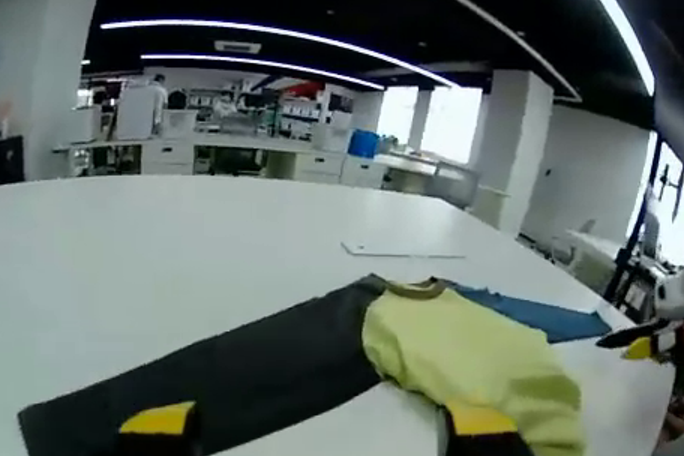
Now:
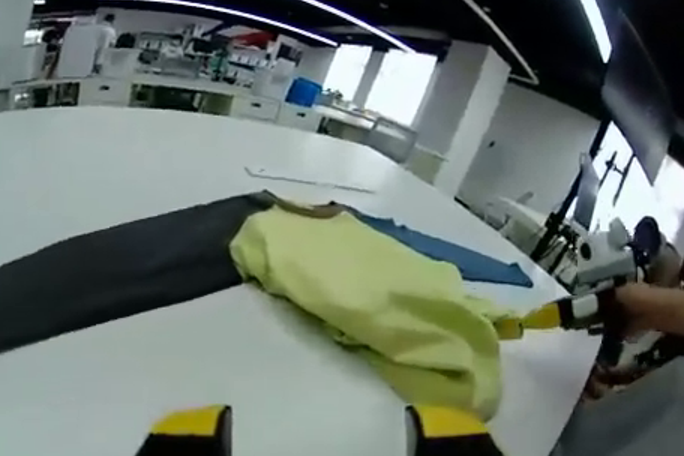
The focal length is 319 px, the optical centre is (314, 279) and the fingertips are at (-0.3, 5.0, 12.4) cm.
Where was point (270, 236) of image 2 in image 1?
[396, 330]
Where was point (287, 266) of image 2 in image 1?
[418, 361]
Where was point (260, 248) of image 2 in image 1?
[392, 345]
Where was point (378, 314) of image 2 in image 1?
[503, 404]
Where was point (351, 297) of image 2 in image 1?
[479, 389]
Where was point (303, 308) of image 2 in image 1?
[438, 403]
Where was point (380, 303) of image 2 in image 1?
[503, 392]
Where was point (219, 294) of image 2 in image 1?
[361, 397]
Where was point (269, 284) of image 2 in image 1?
[406, 382]
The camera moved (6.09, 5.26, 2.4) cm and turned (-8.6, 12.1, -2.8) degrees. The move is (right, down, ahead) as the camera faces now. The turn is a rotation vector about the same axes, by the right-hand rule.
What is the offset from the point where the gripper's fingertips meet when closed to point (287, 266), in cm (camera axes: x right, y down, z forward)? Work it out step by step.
Match in image 1: (418, 361)
Lens distortion: too large to triangulate
Depth by eye ≈ 29.2 cm
Right of the camera = (x - centre x) · depth / focal length = (287 - 314) · 29.2 / 319 = -2.5 cm
Down from the camera = (y - centre y) · depth / focal length = (266 - 279) · 29.2 / 319 = -1.2 cm
Offset = (right, down, depth) - fingertips = (-2.5, -1.2, 29.2) - (-0.3, 5.0, 12.4) = (-2.2, -6.2, 16.8) cm
Between the fingers? no
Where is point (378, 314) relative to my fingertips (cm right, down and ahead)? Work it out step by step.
Match in image 1: (503, 404)
Lens distortion: too large to triangulate
Depth by eye ≈ 25.5 cm
Right of the camera ≈ 5.3 cm
Down from the camera ≈ 2.8 cm
Offset = (right, down, depth) - fingertips = (5.3, 2.8, 25.5) - (-0.3, 5.0, 12.4) = (5.6, -2.2, 13.1) cm
Between the fingers? no
